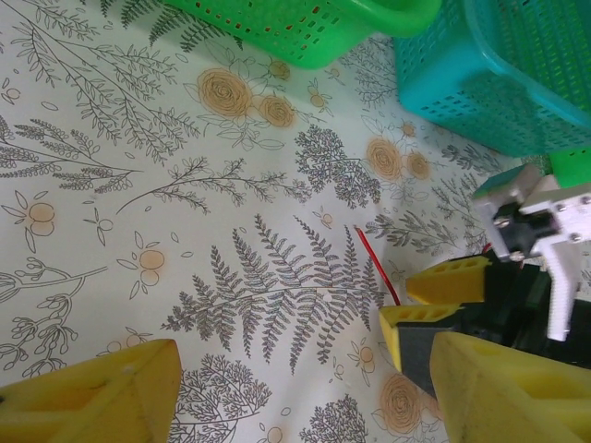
Question: Looking at the picture, are the fingertips to the right or to the left of the teal basket @ [497, 73]?
A) left
B) right
Answer: A

Question: If the green basket @ [305, 32] had to go to where the teal basket @ [497, 73] is, what would the move be in the camera's left/right, up/down and forward/back directions?
A) left 135 millimeters, then down 25 millimeters, then forward 5 millimeters
B) left 135 millimeters, then up 25 millimeters, then forward 5 millimeters
C) right 135 millimeters, then up 25 millimeters, then forward 5 millimeters
D) right 135 millimeters, then down 25 millimeters, then forward 5 millimeters
Answer: D

